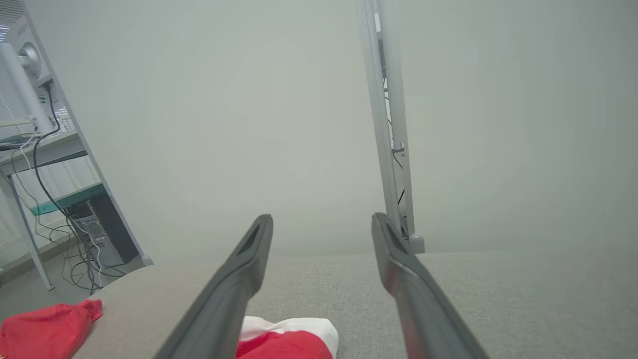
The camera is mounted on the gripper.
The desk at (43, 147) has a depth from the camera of 93.6 centimeters.
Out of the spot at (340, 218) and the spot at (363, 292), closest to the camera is the spot at (363, 292).
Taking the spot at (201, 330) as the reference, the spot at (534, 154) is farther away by 48.6 centimeters.
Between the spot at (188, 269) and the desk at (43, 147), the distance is 97.2 centimeters.
